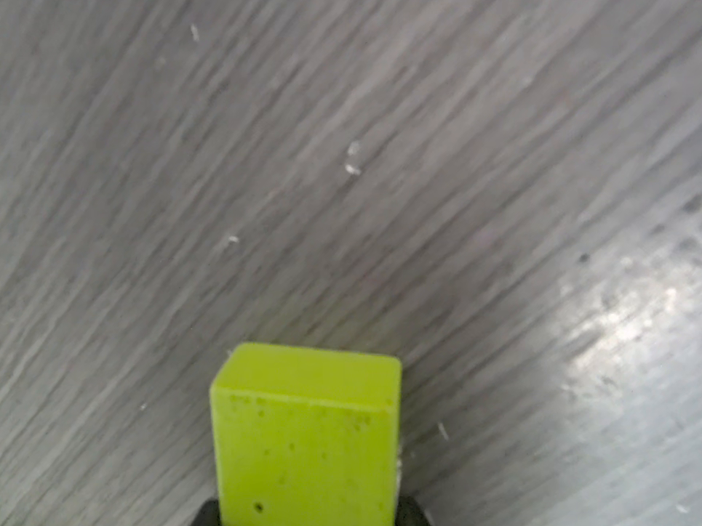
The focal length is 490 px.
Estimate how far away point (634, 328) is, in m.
0.074
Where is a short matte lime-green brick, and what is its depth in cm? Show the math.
Pixel: (303, 405)
Edges: (220, 508), (394, 514)
Span in the image = √((394 - 220)² + (514 - 508)²) = 174 px
Physical span ≈ 2.8 cm
Depth = focal length × physical span / span in the image = 490 × 2.8 / 174 = 7.9 cm
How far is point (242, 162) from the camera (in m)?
0.080
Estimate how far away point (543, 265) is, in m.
0.074
